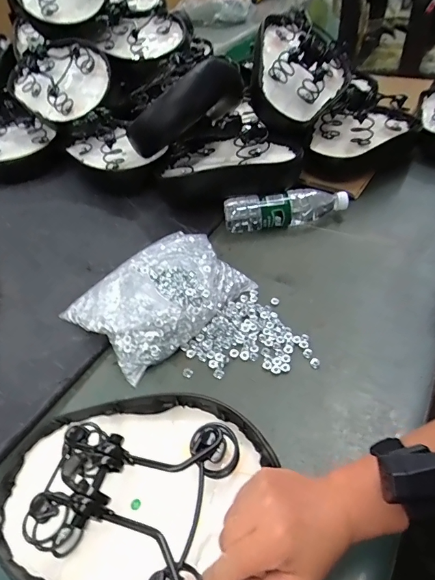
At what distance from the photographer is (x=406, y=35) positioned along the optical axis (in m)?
1.376

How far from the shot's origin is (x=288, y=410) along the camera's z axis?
1.573ft

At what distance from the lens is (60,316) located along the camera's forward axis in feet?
1.999

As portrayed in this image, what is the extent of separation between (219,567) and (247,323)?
322mm

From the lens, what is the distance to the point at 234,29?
2.138 m

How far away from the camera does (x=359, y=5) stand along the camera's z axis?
1229 mm

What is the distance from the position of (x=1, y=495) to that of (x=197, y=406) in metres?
0.212

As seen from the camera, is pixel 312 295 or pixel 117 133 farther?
pixel 117 133

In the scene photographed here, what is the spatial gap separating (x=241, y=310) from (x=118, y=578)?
0.362 m

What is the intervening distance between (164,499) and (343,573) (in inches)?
7.10

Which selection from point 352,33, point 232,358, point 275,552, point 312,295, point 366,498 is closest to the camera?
point 275,552

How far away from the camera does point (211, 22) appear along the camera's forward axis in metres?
2.134

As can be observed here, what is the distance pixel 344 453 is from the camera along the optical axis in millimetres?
436

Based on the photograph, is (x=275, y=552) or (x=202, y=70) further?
(x=202, y=70)

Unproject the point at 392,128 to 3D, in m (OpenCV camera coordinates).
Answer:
(0.375, -0.346, 0.832)

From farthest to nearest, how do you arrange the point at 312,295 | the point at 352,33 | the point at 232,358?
the point at 352,33, the point at 312,295, the point at 232,358

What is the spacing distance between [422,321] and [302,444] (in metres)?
0.253

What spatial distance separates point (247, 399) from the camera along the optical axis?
1.614ft

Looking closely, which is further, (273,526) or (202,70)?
(202,70)

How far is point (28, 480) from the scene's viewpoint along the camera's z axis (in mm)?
402

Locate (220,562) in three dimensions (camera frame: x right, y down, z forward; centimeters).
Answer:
(0.2, 21.1, 30.1)

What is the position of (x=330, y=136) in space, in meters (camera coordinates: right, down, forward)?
(0.237, -0.322, 0.813)

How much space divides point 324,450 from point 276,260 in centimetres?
33.2
